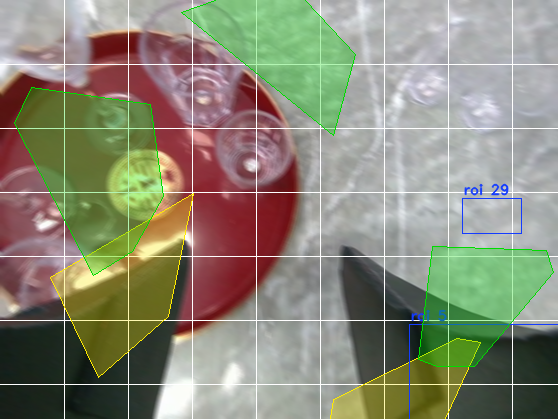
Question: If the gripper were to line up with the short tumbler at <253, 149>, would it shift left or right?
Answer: left

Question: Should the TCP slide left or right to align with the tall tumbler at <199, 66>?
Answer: left

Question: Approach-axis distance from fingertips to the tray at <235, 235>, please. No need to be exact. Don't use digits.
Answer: one hundred nineteen millimetres

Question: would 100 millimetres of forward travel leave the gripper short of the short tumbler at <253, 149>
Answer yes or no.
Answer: yes

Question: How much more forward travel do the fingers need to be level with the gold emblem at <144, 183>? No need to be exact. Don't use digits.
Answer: one hundred fifty-three millimetres

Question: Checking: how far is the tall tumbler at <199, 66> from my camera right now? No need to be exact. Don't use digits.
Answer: three hundred fifty-two millimetres

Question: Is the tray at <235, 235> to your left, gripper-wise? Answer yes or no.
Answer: yes

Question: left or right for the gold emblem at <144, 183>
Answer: left

